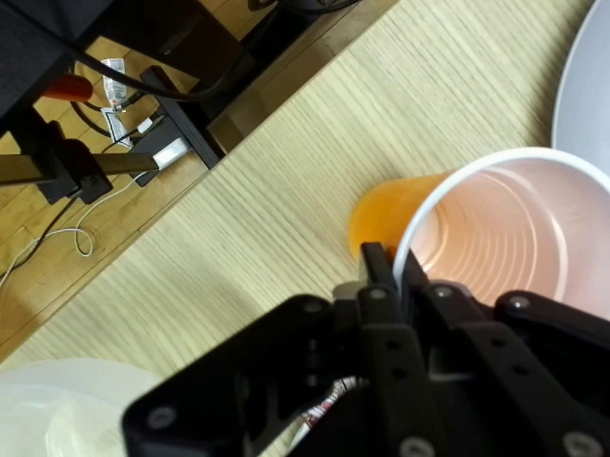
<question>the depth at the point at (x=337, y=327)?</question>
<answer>About 4.8 in</answer>
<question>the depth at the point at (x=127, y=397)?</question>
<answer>About 9.3 in</answer>
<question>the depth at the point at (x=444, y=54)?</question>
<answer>About 10.4 in</answer>
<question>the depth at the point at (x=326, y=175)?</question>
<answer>About 11.0 in</answer>
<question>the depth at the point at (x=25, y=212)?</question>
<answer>About 44.3 in</answer>
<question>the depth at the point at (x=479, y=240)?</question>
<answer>About 9.4 in</answer>
